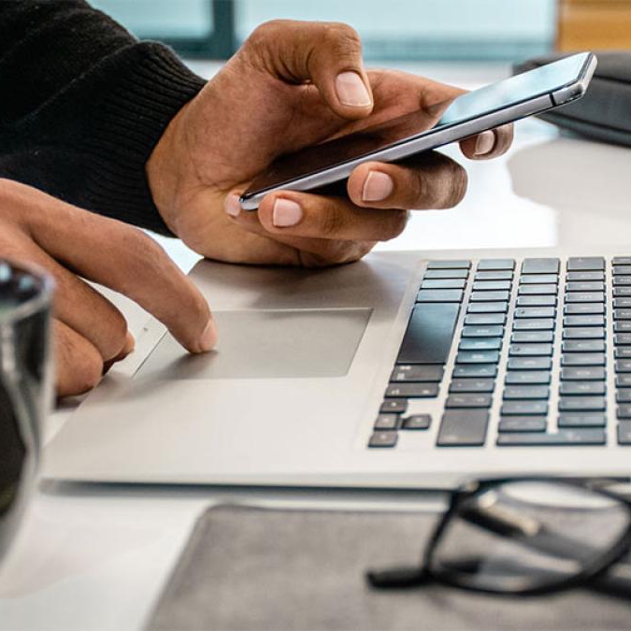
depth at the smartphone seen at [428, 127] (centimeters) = 71.2
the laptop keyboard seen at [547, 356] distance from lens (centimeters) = 57.4
